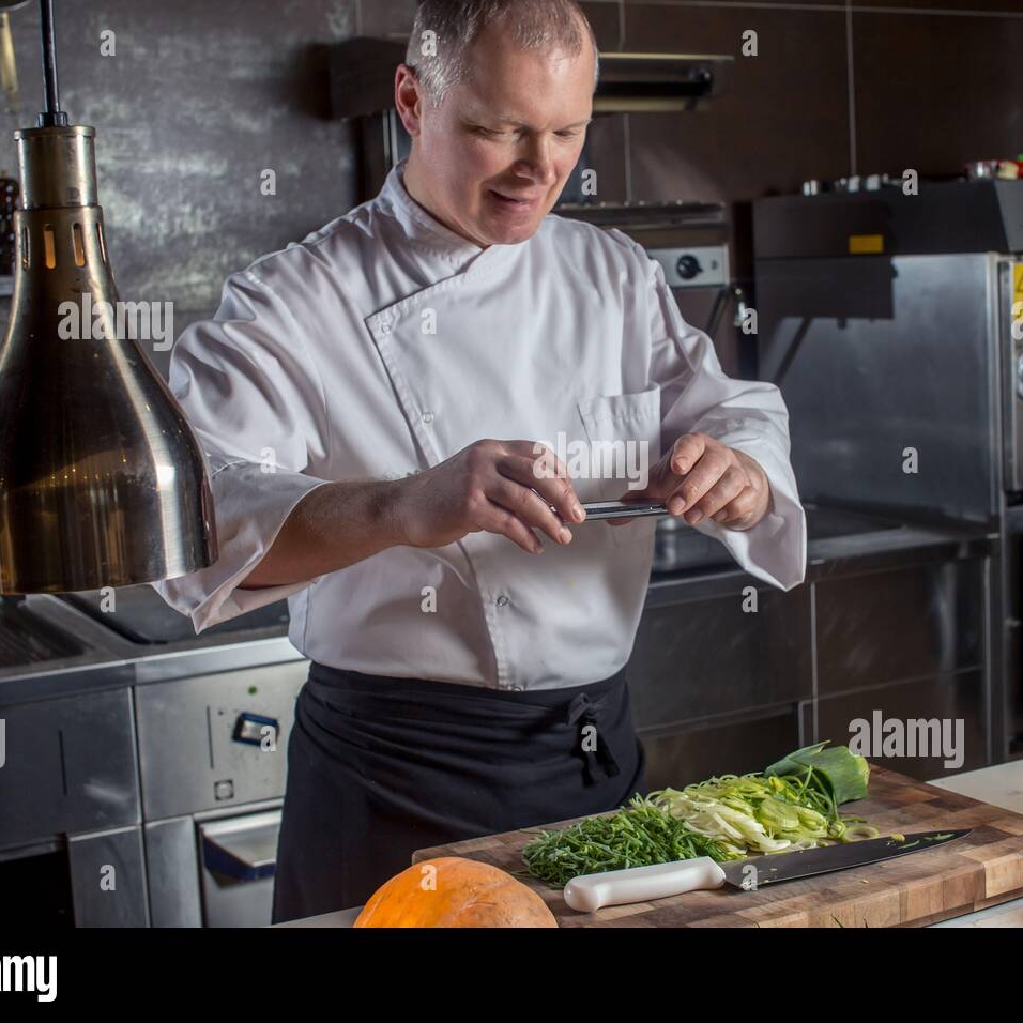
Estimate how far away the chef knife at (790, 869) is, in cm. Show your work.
Edges: (563, 888), (965, 836)
Real span parallel to the image plane ~ 35.2 cm
Span in the image = sqrt((965 - 563)**2 + (888 - 836)**2) = 405 px
Focal length ~ 1560 px
Depth = focal length * real span / span in the image = 1560 * 35.2 / 405 = 135.6 cm
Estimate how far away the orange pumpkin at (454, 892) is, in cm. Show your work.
Edges: (353, 922), (558, 923)
Real span parallel to the image plane ~ 15.6 cm
Span in the image = sqrt((558 - 353)**2 + (923 - 922)**2) = 205 px
Depth = focal length * real span / span in the image = 1560 * 15.6 / 205 = 118.7 cm
